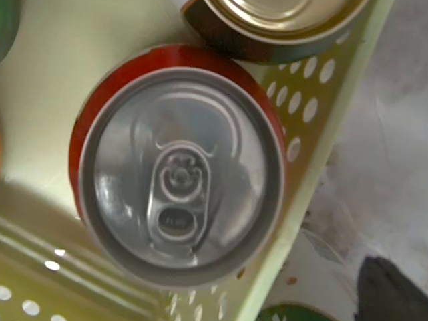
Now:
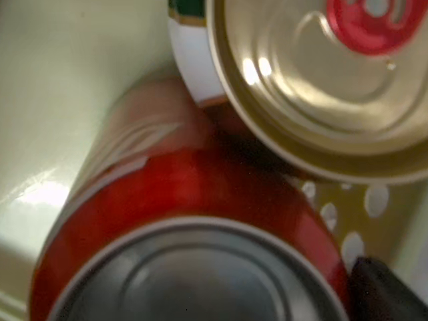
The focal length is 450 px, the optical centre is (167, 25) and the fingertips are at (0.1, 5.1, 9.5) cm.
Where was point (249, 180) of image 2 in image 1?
[214, 58]
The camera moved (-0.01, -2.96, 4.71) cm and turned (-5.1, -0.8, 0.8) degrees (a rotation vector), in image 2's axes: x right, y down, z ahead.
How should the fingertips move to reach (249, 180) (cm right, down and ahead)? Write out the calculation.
Match in image 1: (214, 58)
Lens distortion: small
Corrected for the turn = (214, 58) rotated by (5.1, 0.8, -0.8) degrees = (220, 17)
Parallax in y = 17 - 180 = -163 px
Pixels from centre = 17 - 25 = -8 px
Depth = (focal length · move down - pixels from centre · move ahead) / parallax = (450 · (-2.96) - (-8) · 4.71) / (-163) = (-1332 - (-37.68)) / (-163) = -1294.32 / (-163) = 7.9 cm
Right of the camera ≈ 1.4 cm
Down from the camera ≈ 2.5 cm
Offset = (right, down, depth) - fingertips = (1.4, 2.5, 7.9) - (0.1, 5.1, 9.5) = (1.3, -2.6, -1.6) cm
Between the fingers? no
